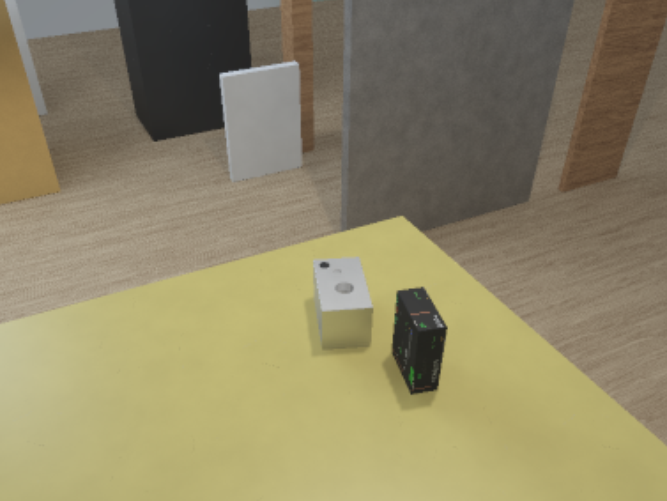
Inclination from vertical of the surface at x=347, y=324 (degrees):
0°
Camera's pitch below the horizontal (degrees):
34°
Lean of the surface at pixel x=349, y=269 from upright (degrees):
89°
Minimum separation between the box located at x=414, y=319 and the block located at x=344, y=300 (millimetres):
29 mm
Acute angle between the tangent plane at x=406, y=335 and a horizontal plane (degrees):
90°
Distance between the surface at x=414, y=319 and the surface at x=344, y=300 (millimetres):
121 mm
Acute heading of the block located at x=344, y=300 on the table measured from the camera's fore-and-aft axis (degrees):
7°
